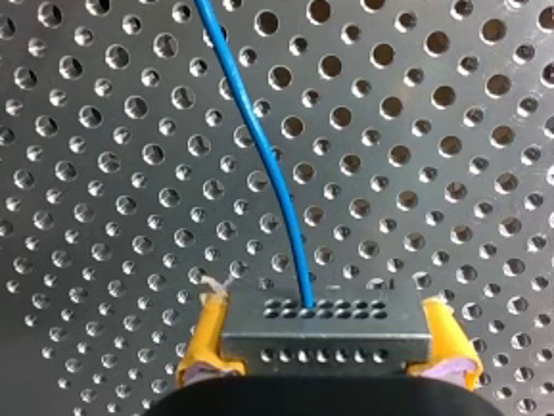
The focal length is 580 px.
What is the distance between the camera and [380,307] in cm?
13.0

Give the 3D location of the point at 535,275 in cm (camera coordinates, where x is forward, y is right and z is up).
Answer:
(24.4, 11.3, -2.9)

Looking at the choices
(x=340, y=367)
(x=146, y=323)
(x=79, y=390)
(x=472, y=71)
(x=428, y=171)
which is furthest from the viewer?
(x=79, y=390)

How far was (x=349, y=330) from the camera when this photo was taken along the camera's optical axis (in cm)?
12.0

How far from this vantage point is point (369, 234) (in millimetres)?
247

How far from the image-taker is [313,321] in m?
0.124

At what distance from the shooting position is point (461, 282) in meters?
0.251

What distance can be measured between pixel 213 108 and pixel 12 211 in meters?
0.106

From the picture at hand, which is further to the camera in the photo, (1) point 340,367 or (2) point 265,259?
(2) point 265,259

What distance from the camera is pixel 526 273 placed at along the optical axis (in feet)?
0.801

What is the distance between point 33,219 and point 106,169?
4.5 centimetres

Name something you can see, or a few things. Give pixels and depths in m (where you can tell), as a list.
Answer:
- perforated counter [533, 175]: 0.226 m
- grey connector [323, 321]: 0.124 m
- blue cable [269, 163]

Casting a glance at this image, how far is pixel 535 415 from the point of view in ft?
0.903

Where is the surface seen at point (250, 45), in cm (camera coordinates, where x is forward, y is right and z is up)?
(22.1, -1.0, 6.1)

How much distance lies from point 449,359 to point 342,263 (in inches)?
5.40

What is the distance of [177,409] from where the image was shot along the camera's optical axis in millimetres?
94

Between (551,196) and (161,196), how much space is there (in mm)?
163
